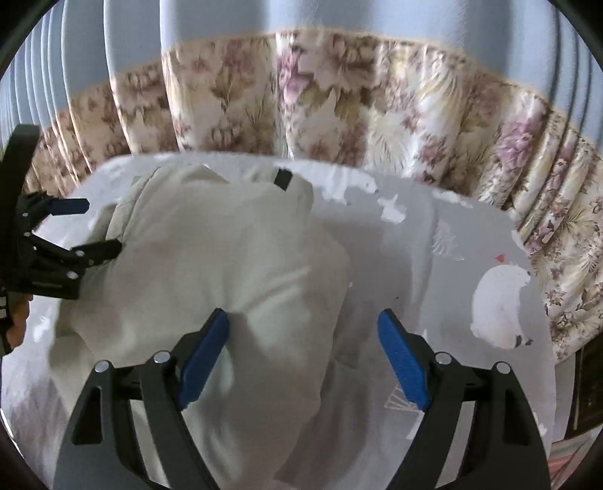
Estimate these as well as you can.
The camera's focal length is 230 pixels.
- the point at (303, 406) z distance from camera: 9.6 centimeters
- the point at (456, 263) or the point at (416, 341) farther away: The point at (456, 263)
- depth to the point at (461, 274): 22.3 centimeters
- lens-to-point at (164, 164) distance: 41.3 centimeters
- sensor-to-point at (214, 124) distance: 42.9 centimeters
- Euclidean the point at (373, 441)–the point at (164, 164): 55.8 centimeters
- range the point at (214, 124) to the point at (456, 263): 51.3 centimeters
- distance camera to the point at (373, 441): 12.0 centimeters
